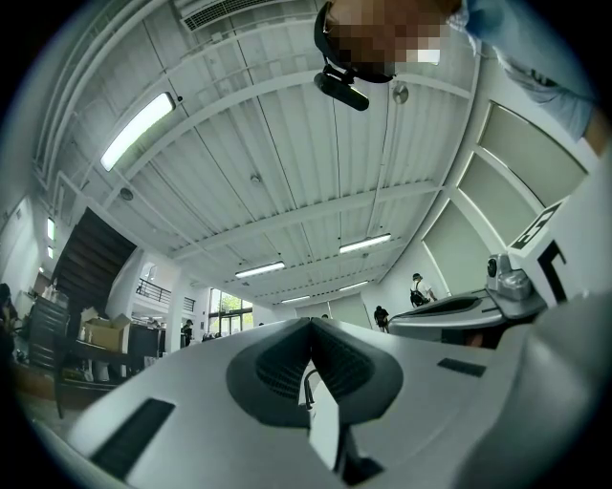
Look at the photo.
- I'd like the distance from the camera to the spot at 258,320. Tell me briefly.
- Its depth is about 4.63m.
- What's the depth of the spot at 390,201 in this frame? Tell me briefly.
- Estimated at 2.50m.
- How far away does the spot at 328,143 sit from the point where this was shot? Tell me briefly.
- That's 1.52m.
